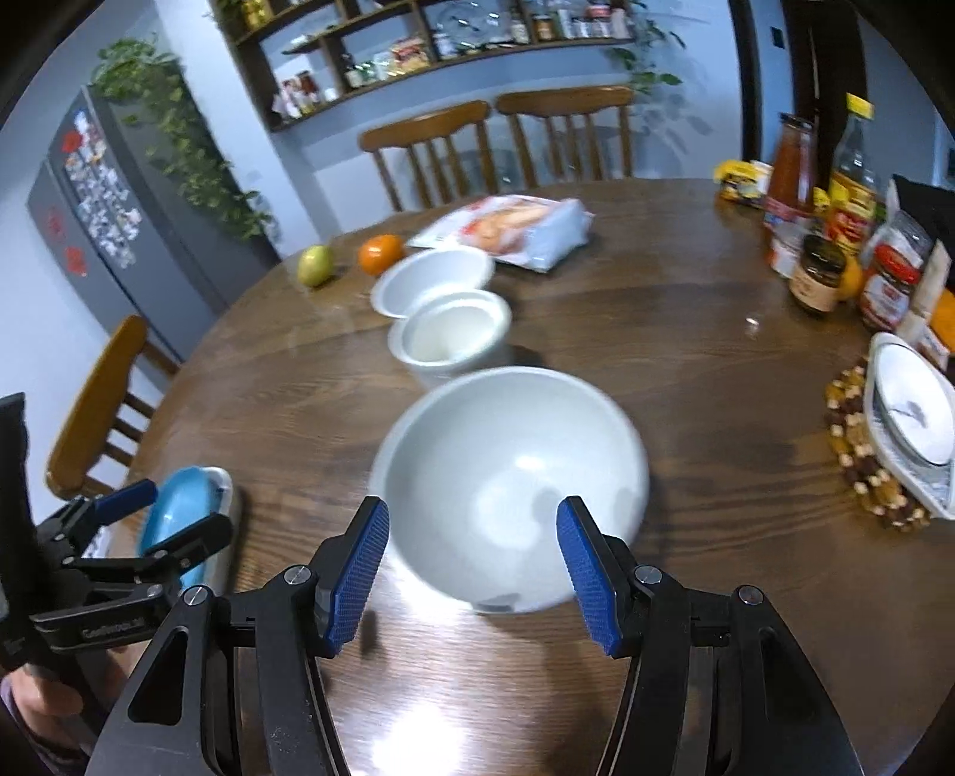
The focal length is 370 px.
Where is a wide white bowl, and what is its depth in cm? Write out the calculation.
Location: (425, 276)
Opposite edges: (370, 300), (489, 255)
Size in the image = sqrt((489 - 370)^2 + (300 - 255)^2) = 127 px
Real size: about 12.2 cm
Distance from the camera = focal length * real size / size in the image = 370 * 12.2 / 127 = 35.5 cm
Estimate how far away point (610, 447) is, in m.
0.187
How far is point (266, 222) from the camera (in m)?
1.169
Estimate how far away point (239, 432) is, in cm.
35.1
